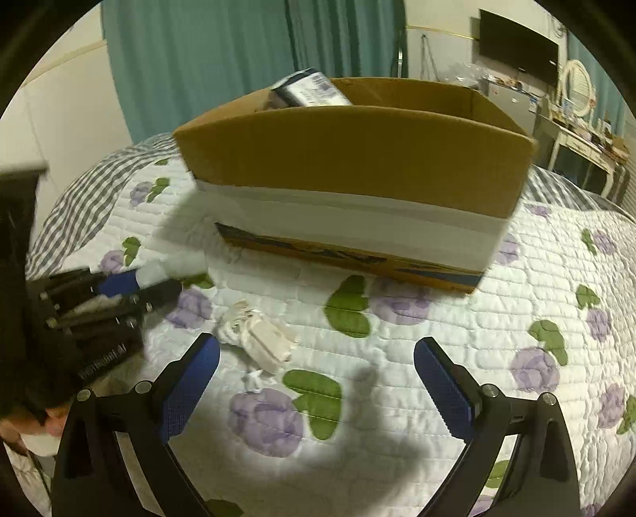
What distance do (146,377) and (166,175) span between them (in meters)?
0.26

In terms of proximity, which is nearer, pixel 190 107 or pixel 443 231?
pixel 443 231

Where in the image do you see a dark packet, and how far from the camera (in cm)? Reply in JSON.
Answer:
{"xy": [308, 92], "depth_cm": 17.7}

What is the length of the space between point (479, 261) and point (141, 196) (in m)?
0.36

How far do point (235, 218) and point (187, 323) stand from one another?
0.09m

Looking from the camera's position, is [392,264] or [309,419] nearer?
[309,419]

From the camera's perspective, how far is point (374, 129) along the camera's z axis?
0.09 meters

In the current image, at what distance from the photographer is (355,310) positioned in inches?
6.11

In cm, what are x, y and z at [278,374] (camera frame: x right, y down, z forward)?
(-2.4, 6.4, 13.6)

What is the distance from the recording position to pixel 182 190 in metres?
0.25

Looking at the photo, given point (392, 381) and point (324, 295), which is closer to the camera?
point (392, 381)

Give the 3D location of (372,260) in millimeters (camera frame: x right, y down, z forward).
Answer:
(34, -4, 151)

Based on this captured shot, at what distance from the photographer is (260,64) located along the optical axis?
113.1 cm

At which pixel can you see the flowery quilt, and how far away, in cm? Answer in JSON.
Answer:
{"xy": [517, 318], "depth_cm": 13.2}

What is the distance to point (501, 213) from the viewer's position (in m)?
0.09

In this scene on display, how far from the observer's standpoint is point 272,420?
0.12 m

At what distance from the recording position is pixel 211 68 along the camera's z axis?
2.704 ft

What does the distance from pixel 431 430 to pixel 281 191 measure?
15.7 cm

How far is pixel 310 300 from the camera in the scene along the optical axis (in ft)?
0.54
